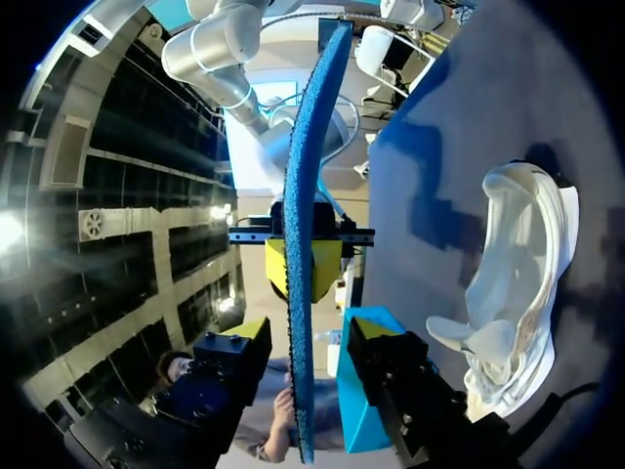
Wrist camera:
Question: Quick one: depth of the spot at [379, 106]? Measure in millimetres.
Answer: about 1534 millimetres

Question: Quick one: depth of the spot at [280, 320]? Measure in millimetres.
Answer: about 2501 millimetres

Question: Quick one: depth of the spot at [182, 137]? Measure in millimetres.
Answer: about 3651 millimetres

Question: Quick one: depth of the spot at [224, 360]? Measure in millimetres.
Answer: about 63 millimetres

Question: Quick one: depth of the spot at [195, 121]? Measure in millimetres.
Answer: about 3913 millimetres

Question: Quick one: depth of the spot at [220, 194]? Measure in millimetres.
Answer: about 5402 millimetres

